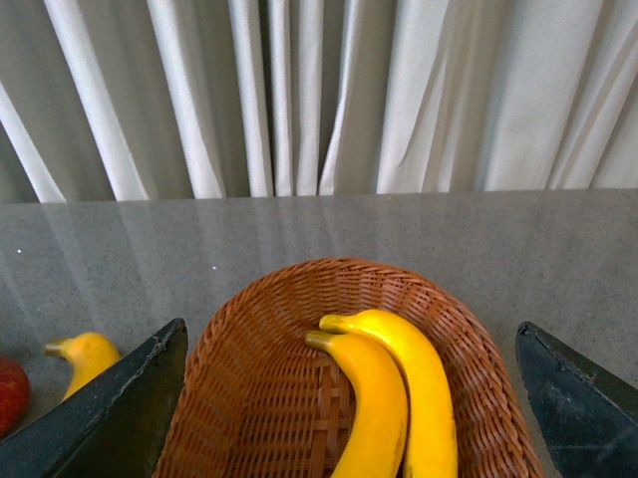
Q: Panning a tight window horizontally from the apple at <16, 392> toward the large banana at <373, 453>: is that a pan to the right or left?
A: right
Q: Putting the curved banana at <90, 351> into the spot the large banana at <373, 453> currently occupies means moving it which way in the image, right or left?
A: right
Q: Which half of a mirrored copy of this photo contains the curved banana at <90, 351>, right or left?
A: right
